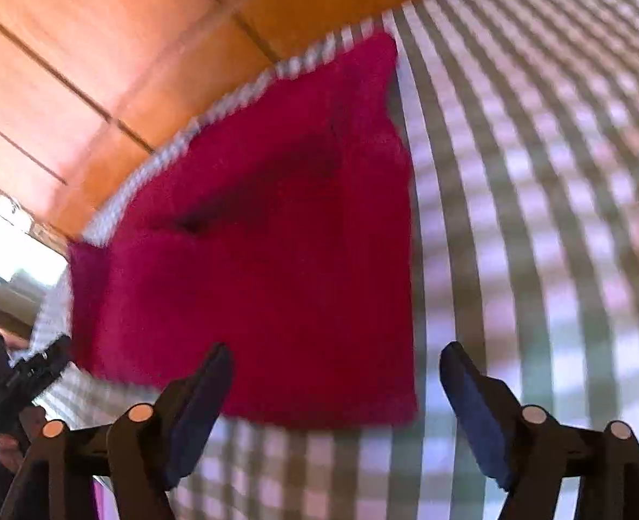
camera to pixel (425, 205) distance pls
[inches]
7.8 in
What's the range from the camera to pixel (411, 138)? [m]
0.234 m
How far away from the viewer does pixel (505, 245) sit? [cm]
15.4 cm
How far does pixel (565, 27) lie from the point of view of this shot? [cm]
19.6 cm
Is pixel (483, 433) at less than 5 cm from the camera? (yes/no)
No
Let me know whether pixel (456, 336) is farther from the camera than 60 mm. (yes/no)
Yes
